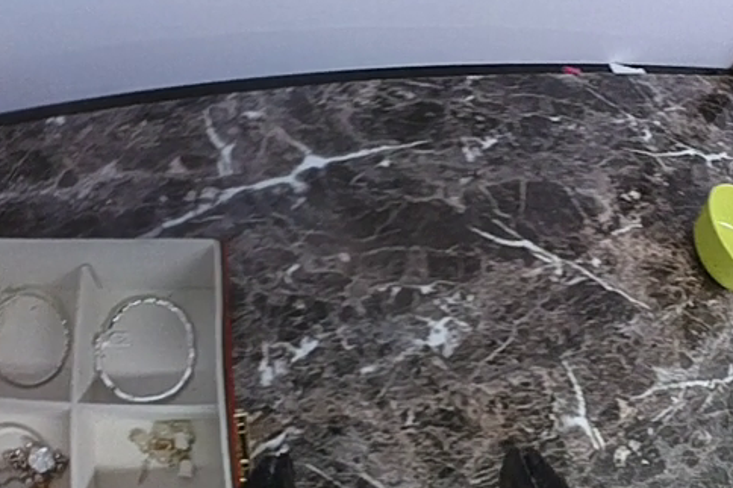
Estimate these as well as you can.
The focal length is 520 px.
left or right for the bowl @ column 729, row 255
Right
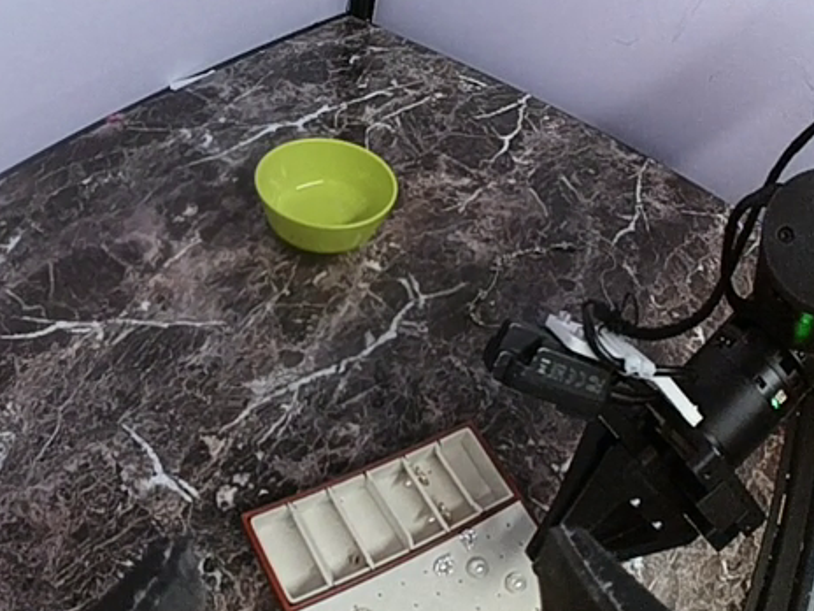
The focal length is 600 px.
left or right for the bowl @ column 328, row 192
Left
